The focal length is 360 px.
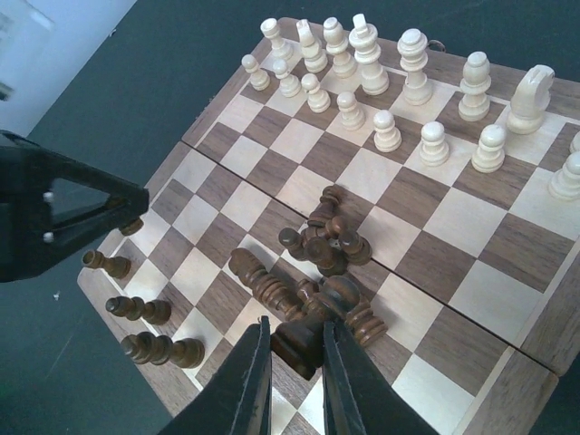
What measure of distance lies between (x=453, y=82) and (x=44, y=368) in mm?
379

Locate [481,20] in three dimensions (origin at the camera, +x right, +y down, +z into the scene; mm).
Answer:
(144, -146, 259)

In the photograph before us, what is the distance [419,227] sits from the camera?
19.4cm

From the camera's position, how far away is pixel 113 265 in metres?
0.258

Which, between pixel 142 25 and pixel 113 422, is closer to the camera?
pixel 113 422

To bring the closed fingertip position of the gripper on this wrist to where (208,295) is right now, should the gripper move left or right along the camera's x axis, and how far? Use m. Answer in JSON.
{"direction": "left", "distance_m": 0.053}

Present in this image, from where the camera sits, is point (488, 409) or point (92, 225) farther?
point (92, 225)

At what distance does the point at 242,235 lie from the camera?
0.238 meters

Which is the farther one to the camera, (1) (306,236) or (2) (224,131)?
(2) (224,131)

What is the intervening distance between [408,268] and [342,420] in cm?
13.8

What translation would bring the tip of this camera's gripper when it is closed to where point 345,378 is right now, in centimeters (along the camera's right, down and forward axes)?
(0.8, -0.5, -3.3)

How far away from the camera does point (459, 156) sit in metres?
0.201

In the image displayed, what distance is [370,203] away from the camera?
21.1cm

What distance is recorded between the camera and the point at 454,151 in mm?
203

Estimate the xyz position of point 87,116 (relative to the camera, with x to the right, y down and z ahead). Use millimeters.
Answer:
(-238, -122, 420)

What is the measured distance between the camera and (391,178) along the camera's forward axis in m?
0.212

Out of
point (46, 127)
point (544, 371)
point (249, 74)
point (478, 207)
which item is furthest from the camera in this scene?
point (46, 127)

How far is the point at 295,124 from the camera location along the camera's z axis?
25.7cm

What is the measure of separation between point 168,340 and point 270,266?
0.234 ft

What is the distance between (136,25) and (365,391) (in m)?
0.533

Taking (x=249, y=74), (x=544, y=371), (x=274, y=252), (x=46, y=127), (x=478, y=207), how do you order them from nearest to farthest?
(x=544, y=371) < (x=478, y=207) < (x=274, y=252) < (x=249, y=74) < (x=46, y=127)

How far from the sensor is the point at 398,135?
21.2cm

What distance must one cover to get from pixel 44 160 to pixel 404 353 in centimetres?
19.6

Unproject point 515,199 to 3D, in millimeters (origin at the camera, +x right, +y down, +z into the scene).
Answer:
(118, -10, 180)

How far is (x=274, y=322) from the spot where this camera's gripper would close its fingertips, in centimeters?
11.4

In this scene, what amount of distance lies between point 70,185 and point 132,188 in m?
0.208

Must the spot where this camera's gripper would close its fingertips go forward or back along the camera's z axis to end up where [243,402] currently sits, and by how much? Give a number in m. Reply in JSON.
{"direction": "back", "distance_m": 0.040}
